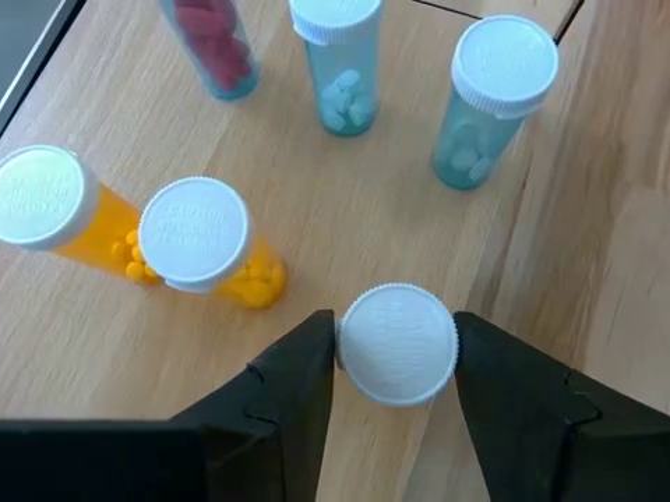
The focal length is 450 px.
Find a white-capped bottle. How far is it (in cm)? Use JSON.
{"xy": [395, 343], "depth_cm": 9.4}
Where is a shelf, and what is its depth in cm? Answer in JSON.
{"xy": [581, 183], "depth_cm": 21.4}
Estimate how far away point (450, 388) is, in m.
0.19
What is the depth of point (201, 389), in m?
0.15
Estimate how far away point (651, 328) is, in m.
0.20
